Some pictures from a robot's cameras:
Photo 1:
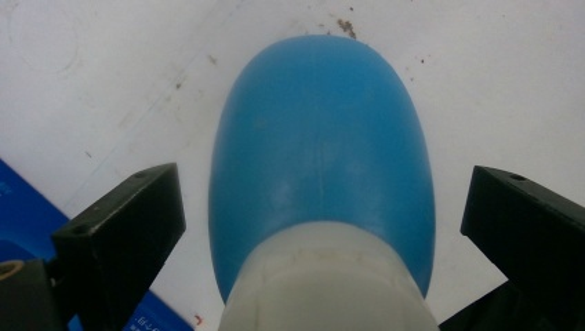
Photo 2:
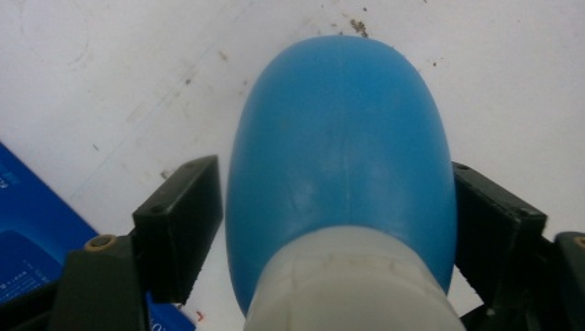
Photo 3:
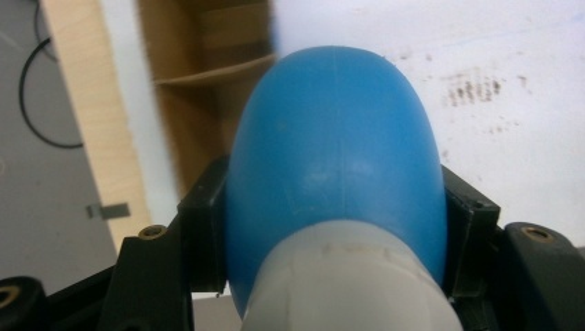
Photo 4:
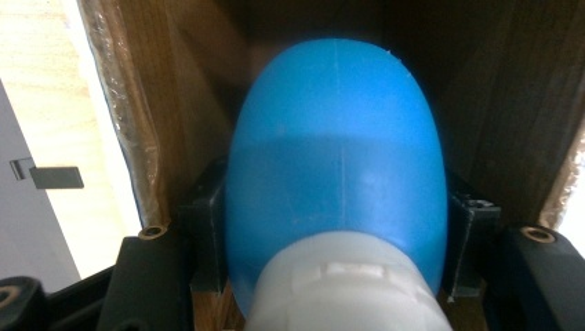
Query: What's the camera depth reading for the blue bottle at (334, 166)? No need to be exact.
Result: 73 mm.
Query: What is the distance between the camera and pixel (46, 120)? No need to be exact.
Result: 257 mm.
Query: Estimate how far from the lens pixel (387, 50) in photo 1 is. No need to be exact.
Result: 203 mm.
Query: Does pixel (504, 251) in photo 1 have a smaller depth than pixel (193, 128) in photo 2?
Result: Yes.
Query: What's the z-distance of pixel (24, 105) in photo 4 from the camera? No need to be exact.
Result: 252 mm.
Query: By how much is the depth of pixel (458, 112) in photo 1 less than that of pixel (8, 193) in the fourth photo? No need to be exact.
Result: 107 mm.
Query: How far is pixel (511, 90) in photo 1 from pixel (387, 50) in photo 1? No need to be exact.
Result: 91 mm.
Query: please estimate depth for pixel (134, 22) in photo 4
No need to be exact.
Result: 62 mm.
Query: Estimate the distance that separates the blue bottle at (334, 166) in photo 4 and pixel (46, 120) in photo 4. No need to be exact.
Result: 292 mm.
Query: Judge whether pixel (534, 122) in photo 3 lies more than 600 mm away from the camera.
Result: No.
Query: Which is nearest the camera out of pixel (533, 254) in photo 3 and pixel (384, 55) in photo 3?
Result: Pixel (533, 254) in photo 3.
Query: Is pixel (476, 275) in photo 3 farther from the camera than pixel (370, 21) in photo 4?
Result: No.
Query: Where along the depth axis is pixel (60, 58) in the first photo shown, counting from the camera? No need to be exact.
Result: 215 mm.
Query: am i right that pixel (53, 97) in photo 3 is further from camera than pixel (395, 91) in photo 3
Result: Yes.
